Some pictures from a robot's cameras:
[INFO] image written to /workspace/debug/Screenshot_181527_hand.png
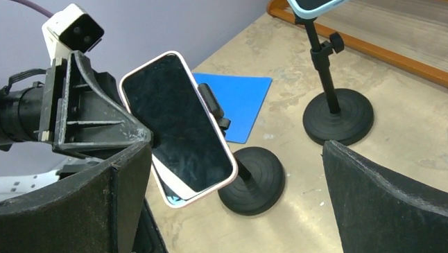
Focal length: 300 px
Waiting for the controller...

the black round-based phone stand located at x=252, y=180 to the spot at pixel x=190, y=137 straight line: 216 mm
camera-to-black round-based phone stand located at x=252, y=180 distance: 475 mm
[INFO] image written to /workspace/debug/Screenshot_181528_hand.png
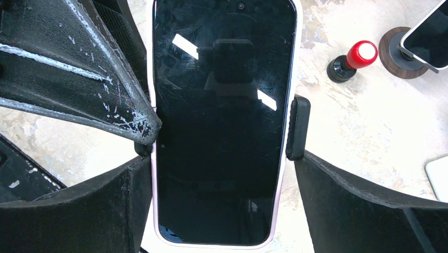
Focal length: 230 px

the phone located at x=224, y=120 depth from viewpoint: 123 mm
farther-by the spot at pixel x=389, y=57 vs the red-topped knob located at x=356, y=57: 71 mm
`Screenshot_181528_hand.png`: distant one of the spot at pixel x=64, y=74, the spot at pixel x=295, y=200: The spot at pixel x=295, y=200
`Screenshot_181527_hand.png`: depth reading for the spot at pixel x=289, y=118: 537 mm
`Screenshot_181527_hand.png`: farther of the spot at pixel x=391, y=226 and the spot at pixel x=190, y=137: The spot at pixel x=190, y=137
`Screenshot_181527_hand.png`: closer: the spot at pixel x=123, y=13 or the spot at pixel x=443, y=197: The spot at pixel x=443, y=197
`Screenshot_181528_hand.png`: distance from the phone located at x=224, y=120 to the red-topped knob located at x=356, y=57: 279 mm
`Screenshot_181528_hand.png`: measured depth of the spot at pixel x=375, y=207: 67 mm
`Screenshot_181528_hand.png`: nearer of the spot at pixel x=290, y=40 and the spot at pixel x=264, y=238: The spot at pixel x=290, y=40
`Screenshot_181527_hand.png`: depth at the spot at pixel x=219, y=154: 277 mm
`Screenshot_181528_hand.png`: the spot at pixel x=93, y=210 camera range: 78 mm
